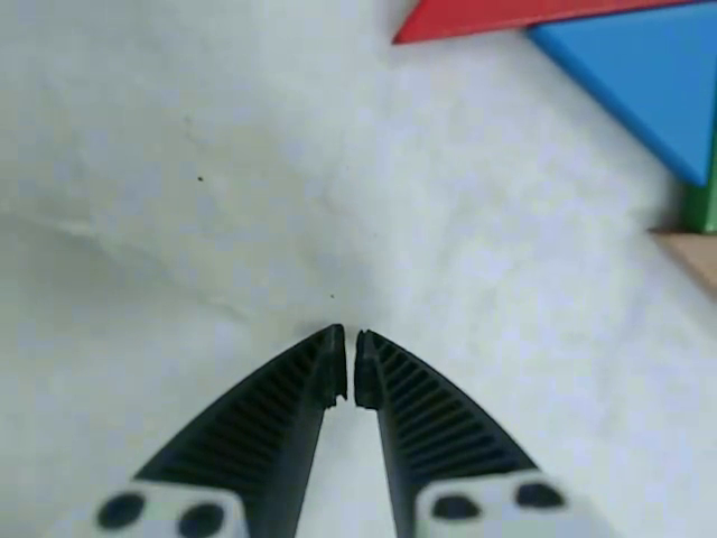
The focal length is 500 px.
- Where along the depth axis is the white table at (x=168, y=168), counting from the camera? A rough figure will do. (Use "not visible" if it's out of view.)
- approx. 10 cm
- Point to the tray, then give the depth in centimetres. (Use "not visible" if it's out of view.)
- not visible
